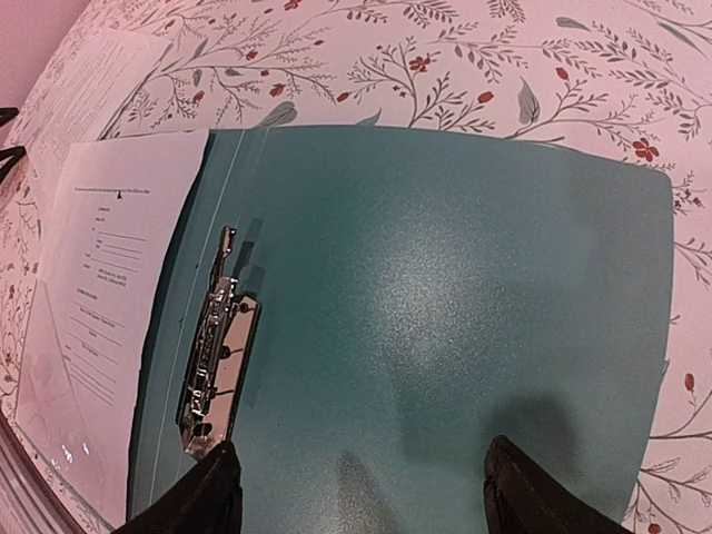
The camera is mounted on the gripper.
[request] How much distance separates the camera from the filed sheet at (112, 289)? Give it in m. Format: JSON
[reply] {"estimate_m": 0.235}
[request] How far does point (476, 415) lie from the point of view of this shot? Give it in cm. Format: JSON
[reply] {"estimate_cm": 14.9}
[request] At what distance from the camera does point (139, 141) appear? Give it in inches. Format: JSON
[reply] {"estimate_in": 10.4}
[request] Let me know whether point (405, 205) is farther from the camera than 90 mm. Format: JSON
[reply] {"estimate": true}
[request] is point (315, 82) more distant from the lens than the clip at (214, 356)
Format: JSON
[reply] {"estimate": true}
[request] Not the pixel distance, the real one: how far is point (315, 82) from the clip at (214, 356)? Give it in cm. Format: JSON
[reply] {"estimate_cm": 17.6}
